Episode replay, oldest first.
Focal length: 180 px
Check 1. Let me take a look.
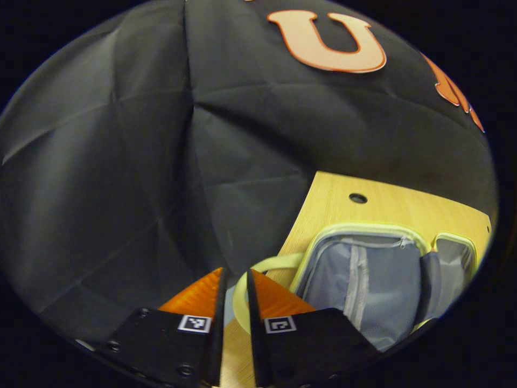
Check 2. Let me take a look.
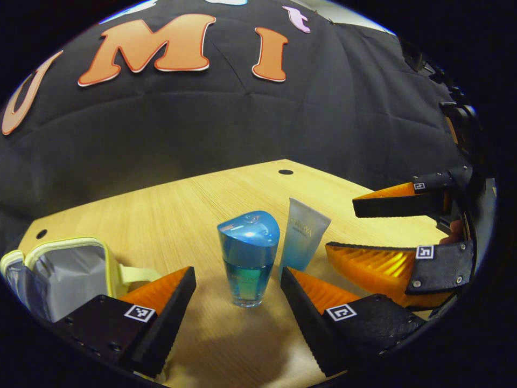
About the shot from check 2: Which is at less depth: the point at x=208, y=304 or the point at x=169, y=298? the point at x=169, y=298
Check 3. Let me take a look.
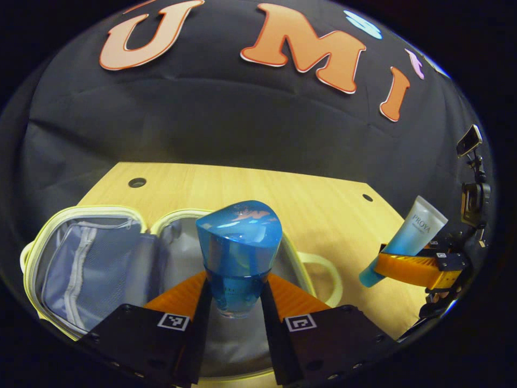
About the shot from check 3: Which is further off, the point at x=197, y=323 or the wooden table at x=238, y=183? the wooden table at x=238, y=183
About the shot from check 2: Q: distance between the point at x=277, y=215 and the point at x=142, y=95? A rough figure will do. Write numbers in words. five hundred forty-eight millimetres
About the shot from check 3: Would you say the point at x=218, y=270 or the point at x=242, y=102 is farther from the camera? the point at x=242, y=102
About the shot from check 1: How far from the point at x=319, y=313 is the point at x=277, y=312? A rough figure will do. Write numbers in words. twenty-five millimetres
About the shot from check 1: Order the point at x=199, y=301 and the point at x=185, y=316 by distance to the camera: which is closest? the point at x=185, y=316
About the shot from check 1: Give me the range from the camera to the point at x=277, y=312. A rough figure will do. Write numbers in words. seventy-six millimetres
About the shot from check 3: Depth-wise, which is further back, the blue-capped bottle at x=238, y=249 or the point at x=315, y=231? the point at x=315, y=231
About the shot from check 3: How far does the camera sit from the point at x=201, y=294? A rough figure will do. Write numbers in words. ninety-three millimetres
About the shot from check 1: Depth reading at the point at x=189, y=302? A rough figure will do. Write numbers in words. seventy-nine millimetres
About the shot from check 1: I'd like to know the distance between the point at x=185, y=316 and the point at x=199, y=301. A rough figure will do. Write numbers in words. twenty-two millimetres
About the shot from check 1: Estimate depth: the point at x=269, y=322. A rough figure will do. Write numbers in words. sixty-two millimetres
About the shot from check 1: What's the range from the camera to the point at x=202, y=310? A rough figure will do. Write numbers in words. seventy-three millimetres
